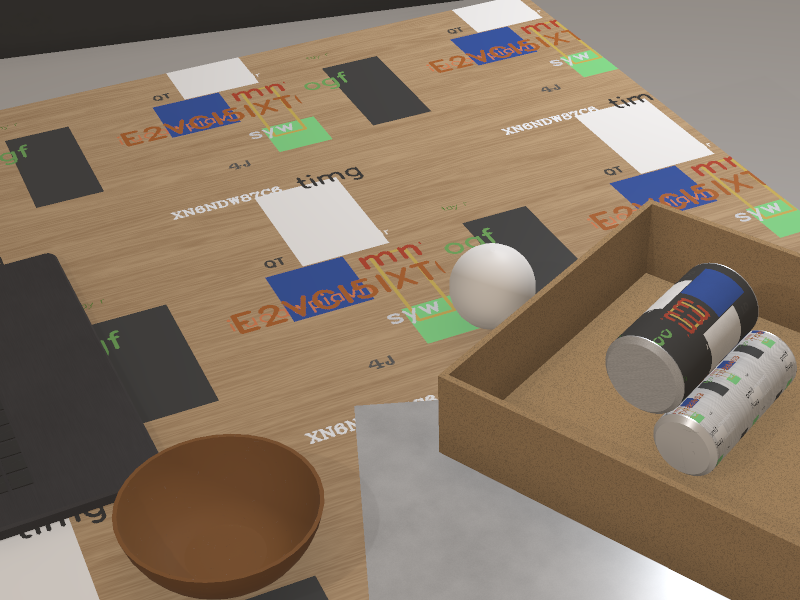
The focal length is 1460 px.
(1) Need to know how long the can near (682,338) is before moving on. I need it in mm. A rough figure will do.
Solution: 132 mm
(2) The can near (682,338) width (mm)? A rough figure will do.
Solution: 64 mm
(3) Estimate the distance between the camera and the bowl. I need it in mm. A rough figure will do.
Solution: 1056 mm
